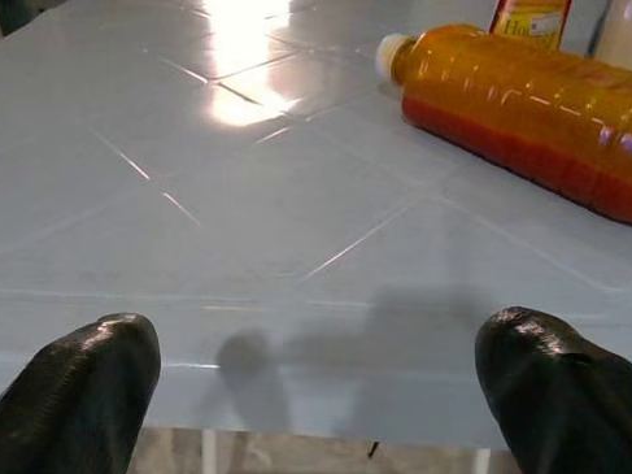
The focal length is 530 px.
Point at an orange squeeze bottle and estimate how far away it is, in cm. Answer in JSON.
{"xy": [601, 133], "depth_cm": 23.3}
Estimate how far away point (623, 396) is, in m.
0.068
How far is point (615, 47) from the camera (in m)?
0.305
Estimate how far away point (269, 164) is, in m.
0.293
